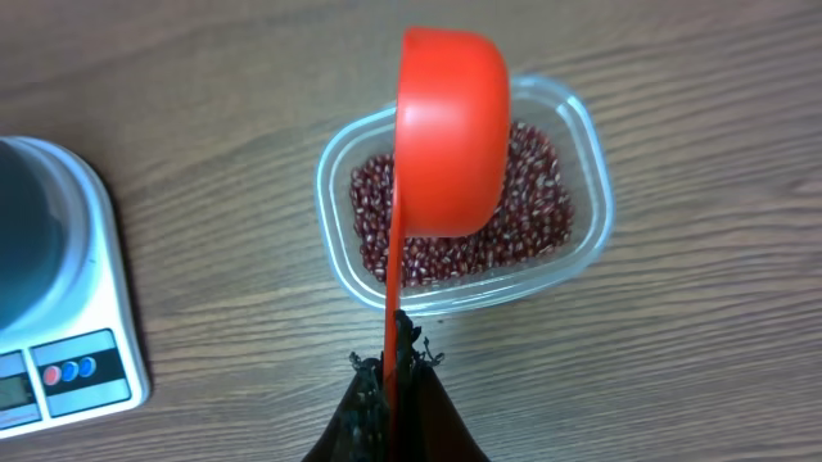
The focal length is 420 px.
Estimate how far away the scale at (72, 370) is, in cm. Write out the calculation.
Physical span ≈ 19.9 cm
Edges: (75, 154), (75, 421)
Span in pixels = 421 - 154 = 267 px
Depth = focal length · physical span / span in pixels = 420 · 19.9 / 267 = 31.3 cm
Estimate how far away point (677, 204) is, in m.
0.283
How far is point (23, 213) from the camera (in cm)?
24.7
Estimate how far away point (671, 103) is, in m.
0.288
